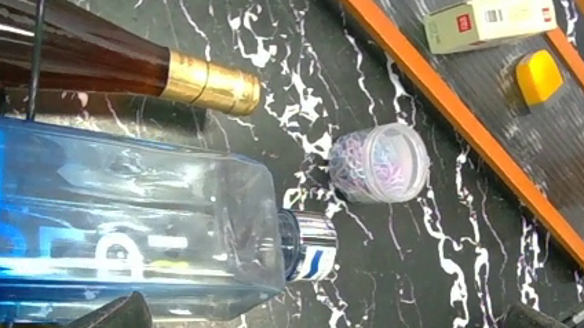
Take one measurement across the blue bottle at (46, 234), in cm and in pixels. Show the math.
Physical span ≈ 7.4 cm
Edge pixels: (46, 124), (46, 321)
Span in the image = 321 - 124 = 197 px
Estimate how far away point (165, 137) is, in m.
0.397
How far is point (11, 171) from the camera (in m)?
0.195
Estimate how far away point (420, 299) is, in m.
0.534
